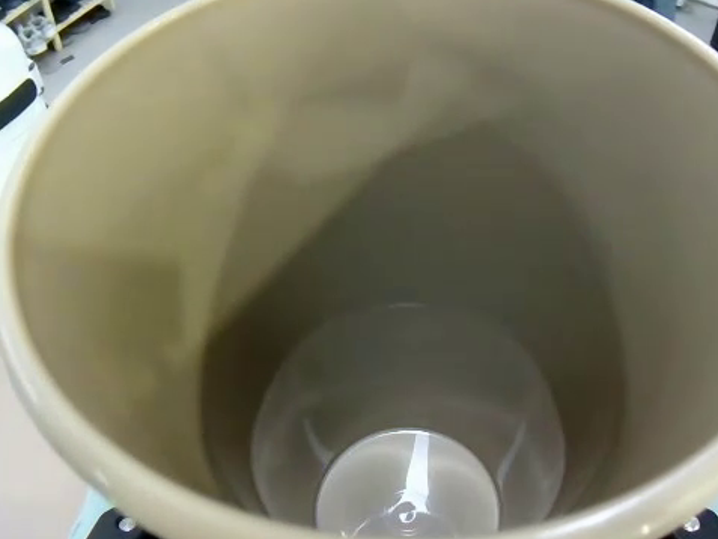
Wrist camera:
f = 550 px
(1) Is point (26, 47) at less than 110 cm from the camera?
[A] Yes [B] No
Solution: [B]
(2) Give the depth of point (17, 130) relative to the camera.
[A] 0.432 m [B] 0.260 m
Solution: [A]
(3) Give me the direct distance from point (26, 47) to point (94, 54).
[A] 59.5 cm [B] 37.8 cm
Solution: [B]
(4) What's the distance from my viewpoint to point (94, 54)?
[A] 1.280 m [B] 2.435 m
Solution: [B]
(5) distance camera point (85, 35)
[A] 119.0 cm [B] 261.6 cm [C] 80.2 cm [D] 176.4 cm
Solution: [B]
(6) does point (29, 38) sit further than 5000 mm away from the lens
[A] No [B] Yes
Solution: [A]
